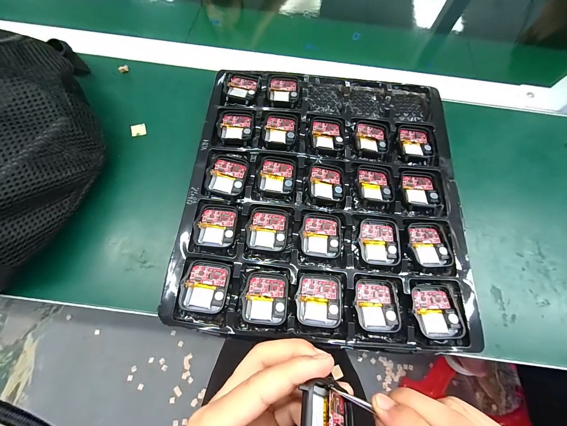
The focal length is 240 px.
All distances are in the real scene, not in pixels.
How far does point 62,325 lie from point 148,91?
935 mm

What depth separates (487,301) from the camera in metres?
0.24

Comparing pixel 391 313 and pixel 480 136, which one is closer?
pixel 391 313

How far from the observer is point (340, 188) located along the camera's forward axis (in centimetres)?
24.4

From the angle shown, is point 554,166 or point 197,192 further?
point 554,166

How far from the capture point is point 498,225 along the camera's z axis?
0.870ft

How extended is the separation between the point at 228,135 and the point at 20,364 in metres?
1.10

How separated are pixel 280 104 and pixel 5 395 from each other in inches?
46.20

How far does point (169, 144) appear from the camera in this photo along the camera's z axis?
0.29 m

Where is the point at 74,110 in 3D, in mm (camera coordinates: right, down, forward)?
(-195, -95, 228)

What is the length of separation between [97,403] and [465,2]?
1494 mm

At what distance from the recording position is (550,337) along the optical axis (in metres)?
0.23

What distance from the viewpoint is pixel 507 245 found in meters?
0.26

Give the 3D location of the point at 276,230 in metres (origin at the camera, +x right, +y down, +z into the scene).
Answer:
(-0.007, 0.016, 0.232)

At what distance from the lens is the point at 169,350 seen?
82.1 cm

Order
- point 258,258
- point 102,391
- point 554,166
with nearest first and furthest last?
point 258,258 < point 554,166 < point 102,391

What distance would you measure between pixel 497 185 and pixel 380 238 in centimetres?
16.9

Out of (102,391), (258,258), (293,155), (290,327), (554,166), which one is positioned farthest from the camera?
(102,391)

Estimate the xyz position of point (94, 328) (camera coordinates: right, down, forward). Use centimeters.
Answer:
(-63.3, 38.6, 81.9)

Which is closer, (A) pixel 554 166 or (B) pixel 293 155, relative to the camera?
(B) pixel 293 155

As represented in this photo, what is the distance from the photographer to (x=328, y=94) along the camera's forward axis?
0.29m

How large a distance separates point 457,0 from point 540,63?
23.80 inches

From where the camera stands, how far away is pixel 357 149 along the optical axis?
0.853 ft
